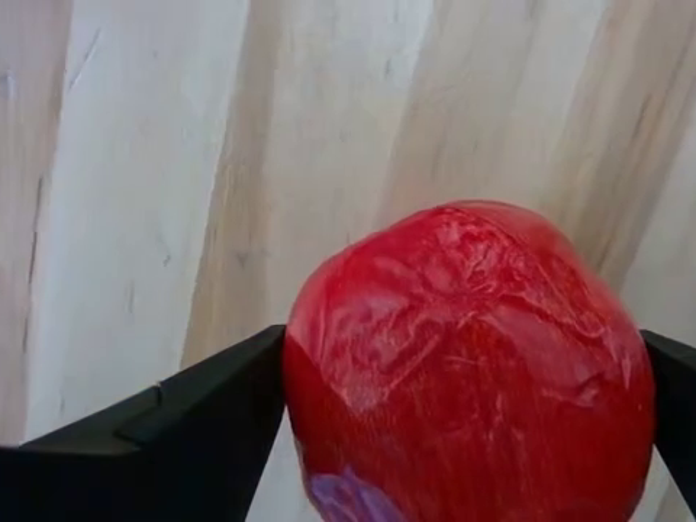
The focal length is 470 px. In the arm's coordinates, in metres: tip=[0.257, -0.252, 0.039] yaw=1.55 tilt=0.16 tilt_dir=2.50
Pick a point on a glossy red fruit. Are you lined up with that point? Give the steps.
Glossy red fruit: pixel (471, 348)
Going straight down, the gripper lands at: (460, 347)
Offset right in the picture ≈ -0.004 m
Offset up in the picture ≈ 0.013 m
Picture right, in the arm's axes = (cos(yaw), sin(yaw)) = (cos(1.55), sin(1.55)) = (0.021, 1.000)
Picture up, in the arm's axes = (-sin(yaw), cos(yaw)) = (-1.000, 0.021)
Move = offset right × picture right + offset up × picture up = -0.004 × (0.021, 1.000) + 0.013 × (-1.000, 0.021) = (-0.013, -0.004) m
Target = tip + move = (0.257, -0.252) + (-0.013, -0.004) = (0.244, -0.256) m
Distance to move = √((-0.013)² + (-0.004)²) = 0.014 m
Lined up (within 0.02 m)? 0.014 < 0.02, so yes
